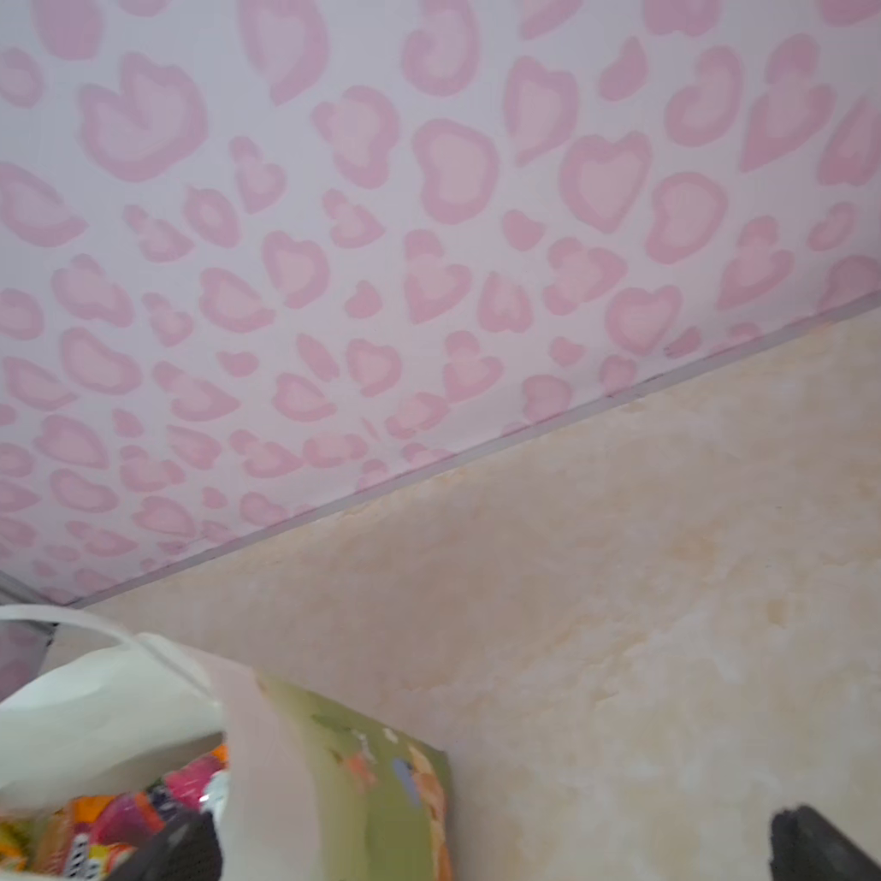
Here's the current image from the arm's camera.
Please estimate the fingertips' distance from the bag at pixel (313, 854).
Approximately 17.4cm.
